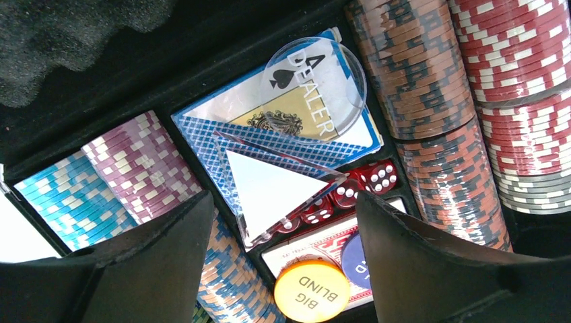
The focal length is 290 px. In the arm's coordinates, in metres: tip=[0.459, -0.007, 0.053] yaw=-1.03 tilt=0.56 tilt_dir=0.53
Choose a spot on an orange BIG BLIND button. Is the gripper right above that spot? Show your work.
Orange BIG BLIND button: pixel (312, 293)
Where the gripper would land: (284, 192)
Error right in the picture ~ 0.018 m
Error up in the picture ~ -0.074 m
Picture right, in the arm's axes = (cos(yaw), sin(yaw)) = (cos(-1.03), sin(-1.03)) = (0.515, -0.857)
Picture up, in the arm's axes = (-sin(yaw), cos(yaw)) = (0.857, 0.515)
Move = error right * picture right + error up * picture up = 0.018 * (0.515, -0.857) + (-0.074) * (0.857, 0.515) = (-0.054, -0.054) m
New position = tip + move = (0.459, -0.007) + (-0.054, -0.054) = (0.405, -0.061) m
Length of the move = sqrt((-0.054)**2 + (-0.054)**2) = 0.076 m
Lined up (within 0.02 m)? 0.076 >= 0.02, so no
